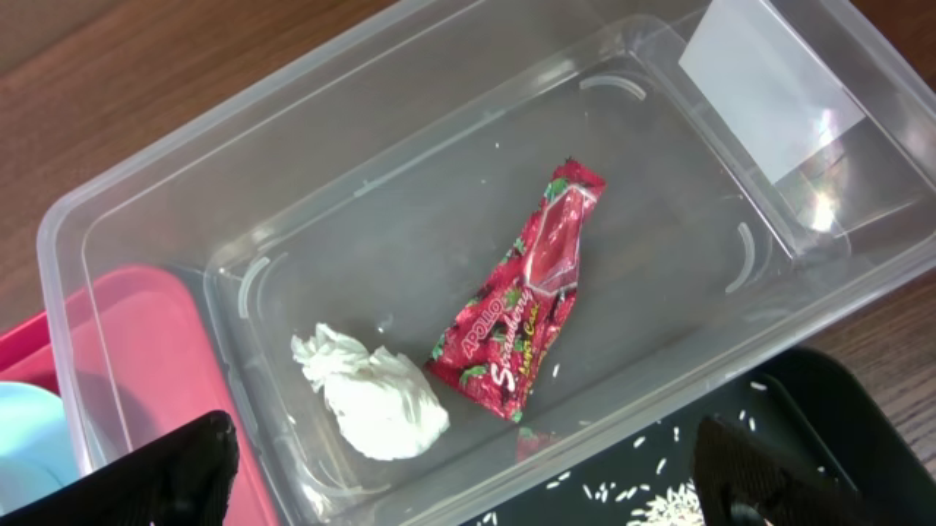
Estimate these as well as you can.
### If the gripper were to line up with the red wrapper near x=489, y=352, would it shift left or right?
right

### If the hand keeps moving straight where it points, how far until the fingertips are level with the red wrapper near x=489, y=352? No need to be exact.
13 cm

